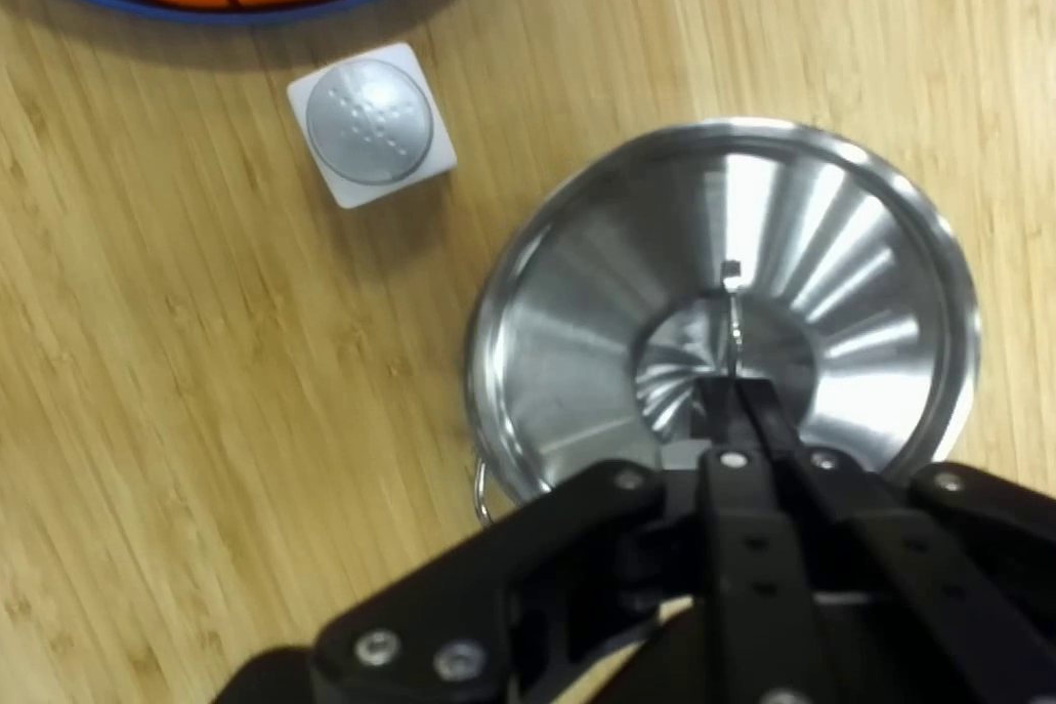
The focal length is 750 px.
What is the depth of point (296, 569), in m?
0.284
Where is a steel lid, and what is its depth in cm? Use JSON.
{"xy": [605, 284], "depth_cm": 17.5}
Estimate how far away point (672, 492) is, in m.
0.126
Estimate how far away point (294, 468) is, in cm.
27.4
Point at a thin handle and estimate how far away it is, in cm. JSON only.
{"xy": [734, 319], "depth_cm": 17.5}
